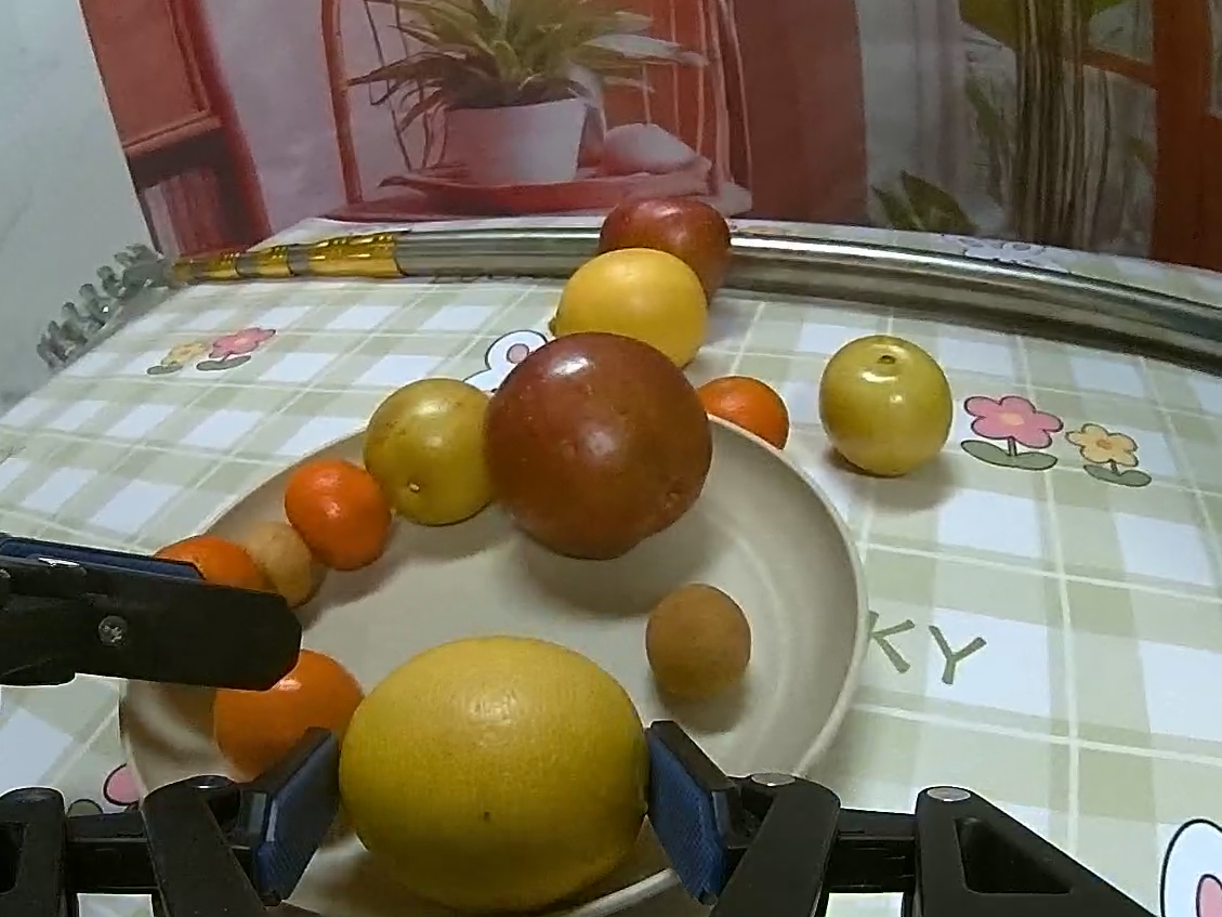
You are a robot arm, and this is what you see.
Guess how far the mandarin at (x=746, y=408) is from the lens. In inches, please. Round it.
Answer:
10
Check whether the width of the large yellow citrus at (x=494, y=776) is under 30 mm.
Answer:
Nope.
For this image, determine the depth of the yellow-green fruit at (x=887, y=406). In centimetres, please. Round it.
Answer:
23
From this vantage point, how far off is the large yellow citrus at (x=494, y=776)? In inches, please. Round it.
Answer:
5
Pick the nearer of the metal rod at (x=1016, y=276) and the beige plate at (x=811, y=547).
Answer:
beige plate
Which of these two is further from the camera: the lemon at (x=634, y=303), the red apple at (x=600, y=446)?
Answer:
lemon
